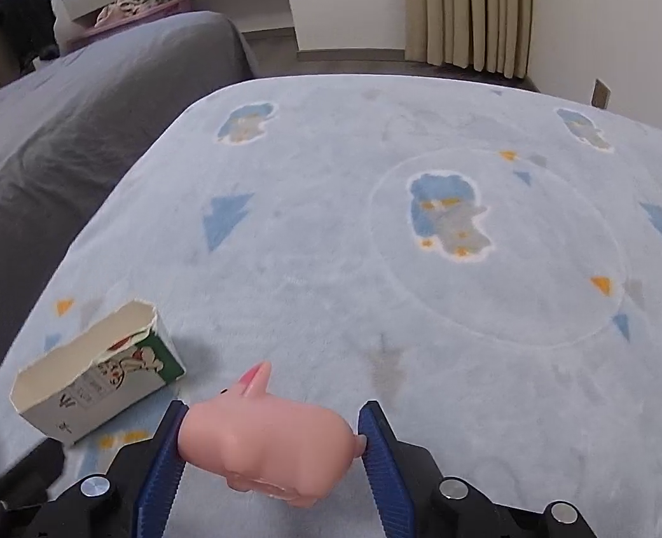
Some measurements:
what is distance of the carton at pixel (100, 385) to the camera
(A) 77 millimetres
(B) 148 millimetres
(B) 148 millimetres
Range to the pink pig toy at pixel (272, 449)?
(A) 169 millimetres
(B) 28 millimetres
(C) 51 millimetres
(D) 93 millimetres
(D) 93 millimetres
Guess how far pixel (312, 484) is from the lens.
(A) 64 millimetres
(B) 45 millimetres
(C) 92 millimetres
(C) 92 millimetres
